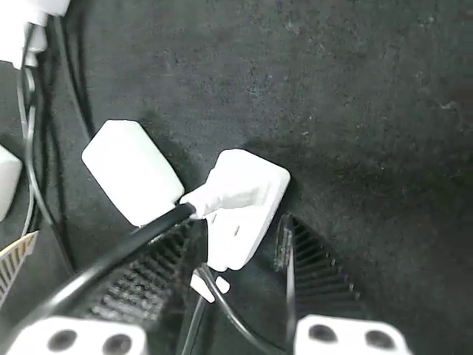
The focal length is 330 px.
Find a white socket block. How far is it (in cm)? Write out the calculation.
Pixel: (135, 175)
Opposite edges: (104, 191), (158, 150)
Span in the image = sqrt((158 - 104)^2 + (191 - 150)^2) = 68 px
Real span: about 3.5 cm
Depth = focal length * real span / span in the image = 330 * 3.5 / 68 = 17.0 cm
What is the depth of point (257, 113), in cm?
16.4
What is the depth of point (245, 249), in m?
0.162
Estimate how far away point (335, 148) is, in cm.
15.3
